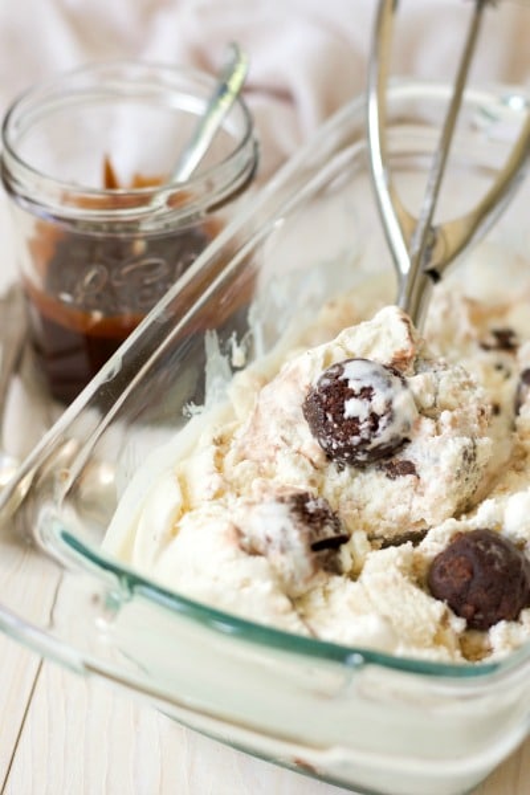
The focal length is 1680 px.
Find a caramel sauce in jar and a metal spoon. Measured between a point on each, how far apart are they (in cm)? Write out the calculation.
Caramel sauce in jar: at (101, 298), depth ≈ 50.2 cm
Metal spoon: at (208, 121), depth ≈ 53.0 cm
Gap in the image plane ≈ 6.6 cm
Depth gap = 53.0 - 50.2 = 2.8 cm
Distance = sqrt(gap in the image plane^2 + depth gap^2) = sqrt(6.6^2 + 2.8^2) = 7.2 cm
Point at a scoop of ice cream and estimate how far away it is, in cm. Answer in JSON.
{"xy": [379, 410], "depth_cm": 39.8}
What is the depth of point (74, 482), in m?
0.41
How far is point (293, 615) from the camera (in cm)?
37.8
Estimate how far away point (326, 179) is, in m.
0.52
